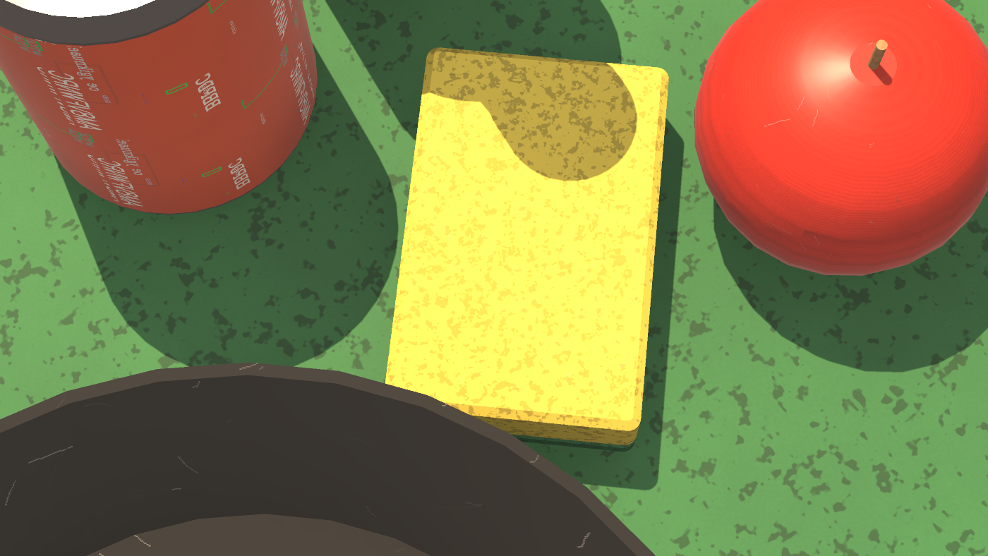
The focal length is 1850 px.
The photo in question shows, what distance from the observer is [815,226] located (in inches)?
16.84

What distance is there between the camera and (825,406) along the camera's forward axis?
0.47 meters

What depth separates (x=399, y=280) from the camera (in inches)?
17.77

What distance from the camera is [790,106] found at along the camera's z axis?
1.382 ft

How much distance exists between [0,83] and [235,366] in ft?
0.41

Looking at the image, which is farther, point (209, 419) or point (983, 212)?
point (983, 212)

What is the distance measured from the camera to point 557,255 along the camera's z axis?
0.45 metres

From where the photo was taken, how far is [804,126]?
16.52 inches

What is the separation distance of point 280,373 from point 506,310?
5.9 centimetres

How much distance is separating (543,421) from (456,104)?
0.08 m

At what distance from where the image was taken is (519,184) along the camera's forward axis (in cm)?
45.7

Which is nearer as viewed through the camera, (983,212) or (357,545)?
(357,545)

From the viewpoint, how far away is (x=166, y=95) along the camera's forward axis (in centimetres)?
41.1

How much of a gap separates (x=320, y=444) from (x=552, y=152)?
93 mm

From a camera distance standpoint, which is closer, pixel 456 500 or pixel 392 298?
pixel 456 500

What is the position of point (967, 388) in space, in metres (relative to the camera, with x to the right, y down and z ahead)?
(0.119, 0.028, 0.466)

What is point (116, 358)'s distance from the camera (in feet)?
1.54

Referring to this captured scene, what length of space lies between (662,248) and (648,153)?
0.100 ft

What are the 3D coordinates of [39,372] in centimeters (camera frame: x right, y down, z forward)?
(-11.5, 2.4, 46.9)

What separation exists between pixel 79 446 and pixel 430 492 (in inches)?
3.23

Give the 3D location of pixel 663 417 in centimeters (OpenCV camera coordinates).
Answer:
(4.2, 3.5, 46.4)
